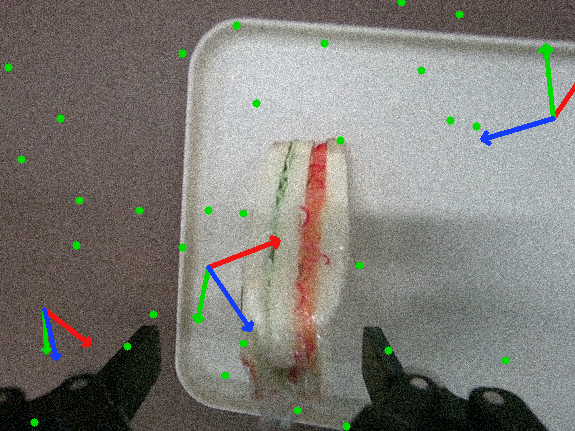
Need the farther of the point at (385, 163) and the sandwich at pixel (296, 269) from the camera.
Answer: The point at (385, 163)
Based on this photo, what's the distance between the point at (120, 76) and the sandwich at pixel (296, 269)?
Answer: 7.1 in
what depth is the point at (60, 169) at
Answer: 9.9 in
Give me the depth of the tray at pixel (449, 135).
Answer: 8.4 in
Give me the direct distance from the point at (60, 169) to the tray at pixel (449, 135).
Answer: 10.5 in
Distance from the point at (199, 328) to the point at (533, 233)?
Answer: 9.3 in
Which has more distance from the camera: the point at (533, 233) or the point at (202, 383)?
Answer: The point at (202, 383)
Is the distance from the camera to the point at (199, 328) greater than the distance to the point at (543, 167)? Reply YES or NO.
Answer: YES
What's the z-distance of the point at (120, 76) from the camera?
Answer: 9.2 in
